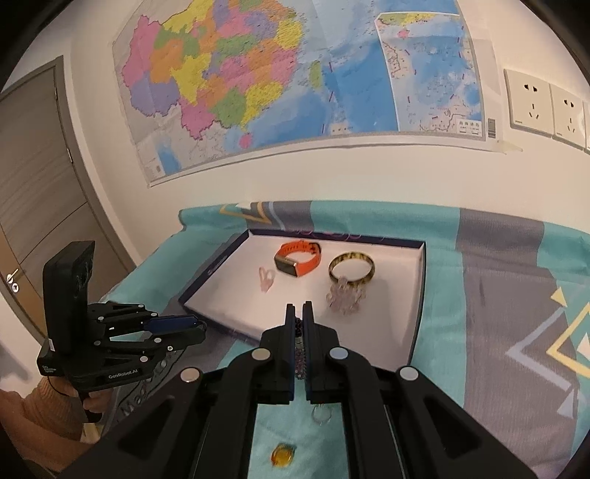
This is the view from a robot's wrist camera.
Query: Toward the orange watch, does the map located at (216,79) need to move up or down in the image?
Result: Down
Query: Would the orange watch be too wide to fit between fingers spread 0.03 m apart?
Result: Yep
